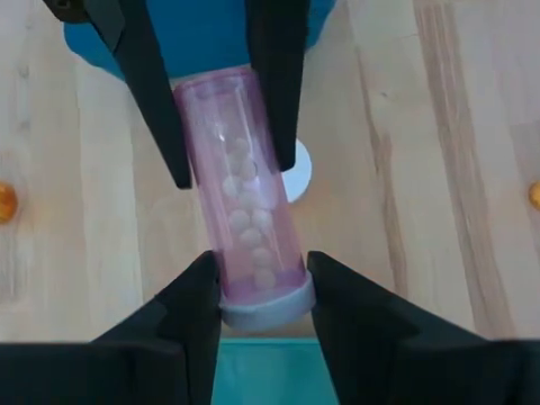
If objects were handed over in order from the top of the image to the bottom, which of the round white cap at x=299, y=179 or the pink bottle at x=267, y=281 would be handed over first?
[A] the round white cap [B] the pink bottle
Answer: [A]
If the round white cap at x=299, y=179 and the pink bottle at x=267, y=281 were slid sideways until both sat on one line of sight from the camera, which would block the view of the other, the pink bottle at x=267, y=281 or the round white cap at x=299, y=179?
[A] the pink bottle [B] the round white cap
Answer: [A]
